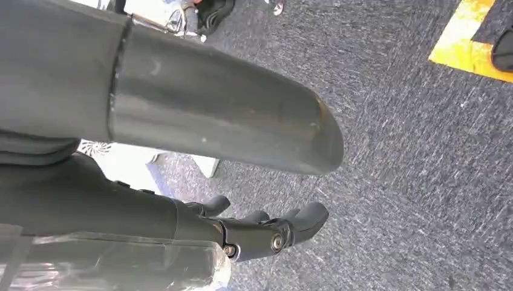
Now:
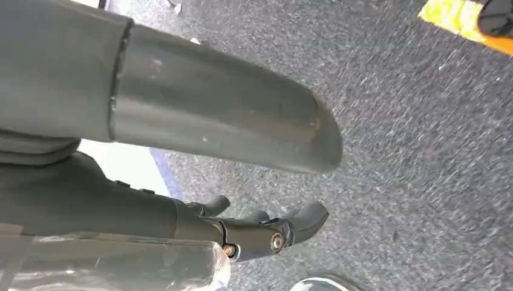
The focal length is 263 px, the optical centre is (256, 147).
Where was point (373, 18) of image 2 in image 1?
[384, 64]
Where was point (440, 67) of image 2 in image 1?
[462, 104]
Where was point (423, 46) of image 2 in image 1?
[440, 86]
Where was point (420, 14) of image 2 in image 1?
[430, 58]
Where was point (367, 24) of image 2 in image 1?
[379, 70]
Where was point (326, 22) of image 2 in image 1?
[337, 70]
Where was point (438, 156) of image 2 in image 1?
[481, 193]
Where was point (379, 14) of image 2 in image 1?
[388, 60]
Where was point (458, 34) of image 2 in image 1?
[474, 73]
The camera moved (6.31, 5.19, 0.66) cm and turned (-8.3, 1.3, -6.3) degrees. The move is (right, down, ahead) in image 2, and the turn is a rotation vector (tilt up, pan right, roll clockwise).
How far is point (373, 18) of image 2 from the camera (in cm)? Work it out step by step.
Match in image 1: (384, 64)
Lens distortion: small
Corrected for the turn = (384, 64) rotated by (8.3, -1.3, 6.3) degrees = (394, 36)
Disparity in x = 394 - 373 = 21 px
Pixels from centre = 394 - 256 = 138 px
Depth = (focal length × move right - pixels from centre × move ahead) / disparity = (263 × 6.31 - 138 × 0.66) / 21 = (1659.53 - 91.08) / 21 = 1568.45 / 21 = 74.7 cm
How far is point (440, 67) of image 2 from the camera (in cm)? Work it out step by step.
Match in image 1: (462, 104)
Lens distortion: small
Corrected for the turn = (462, 104) rotated by (8.3, -1.3, 6.3) degrees = (464, 88)
Disparity in x = 464 - 440 = 24 px
Pixels from centre = 464 - 256 = 208 px
Depth = (focal length × move right - pixels from centre × move ahead) / disparity = (263 × 6.31 - 208 × 0.66) / 24 = (1659.53 - 137.28) / 24 = 1522.25 / 24 = 63.4 cm
